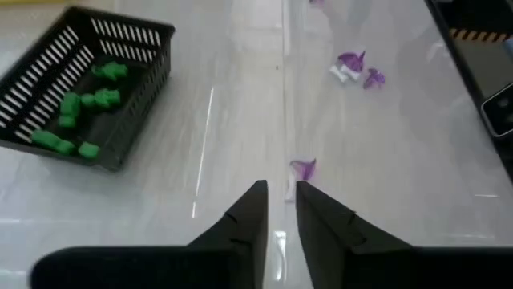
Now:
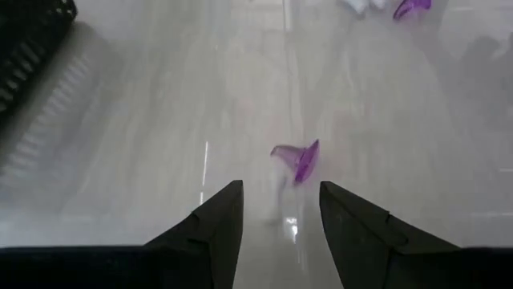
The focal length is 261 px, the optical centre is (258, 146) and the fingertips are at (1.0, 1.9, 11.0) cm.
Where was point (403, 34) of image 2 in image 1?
[368, 98]
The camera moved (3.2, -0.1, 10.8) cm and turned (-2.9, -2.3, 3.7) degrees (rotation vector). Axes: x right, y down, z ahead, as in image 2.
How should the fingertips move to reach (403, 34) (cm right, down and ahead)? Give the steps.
Match in image 1: (368, 98)
Lens distortion: small
Corrected for the turn = (368, 98) rotated by (2.9, 2.3, -3.7) degrees = (378, 76)
Shift in y = 76 − 34 = 42 px
Pixels from centre = 76 − 146 = -70 px
Depth = (focal length × move down − pixels from centre × move ahead) ÷ shift = (261 × (-0.1) − (-70) × 10.8) ÷ 42 = (-26.1 − (-756)) ÷ 42 = 729.9 ÷ 42 = 17.4 cm
Right of the camera ≈ 9.8 cm
Down from the camera ≈ -7.6 cm
Offset = (right, down, depth) − fingertips = (9.8, -7.6, 17.4) − (1.0, 1.9, 11.0) = (8.8, -9.5, 6.4) cm
Between the fingers? no
